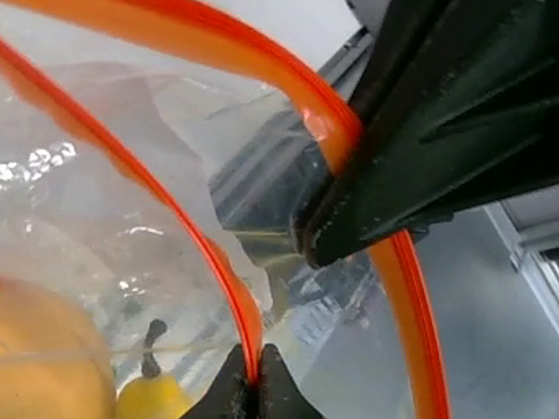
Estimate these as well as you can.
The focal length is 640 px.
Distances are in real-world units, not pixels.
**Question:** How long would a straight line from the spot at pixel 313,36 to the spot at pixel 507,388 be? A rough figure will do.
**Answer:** About 42 centimeters.

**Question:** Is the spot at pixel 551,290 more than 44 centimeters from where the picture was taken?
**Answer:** Yes

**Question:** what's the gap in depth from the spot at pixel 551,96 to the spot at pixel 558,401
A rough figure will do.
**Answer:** 60 centimeters behind.

